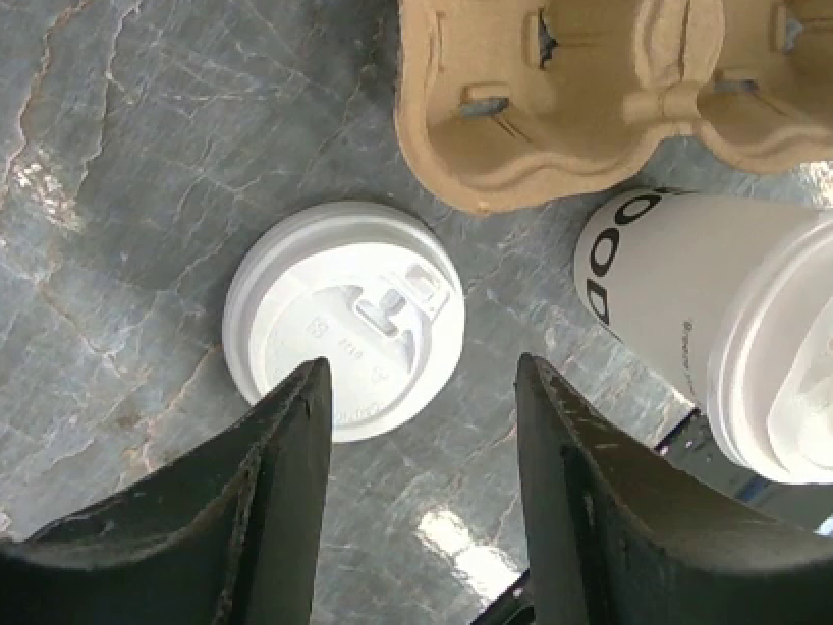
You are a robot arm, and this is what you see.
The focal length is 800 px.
> What's the camera's distance to the brown cup carrier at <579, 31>? (Unit: centimeters) Number only.
28.5
> Which direction, left or right, aligns the end effector with the round white lid at <349, 281>?
left
> How much approach distance remains between the fingertips and the round white lid at <349, 281>? (Unit: centimeters) Number only.
9.3
> Which way is the brown cup carrier, left or right of the gripper jaws?
right
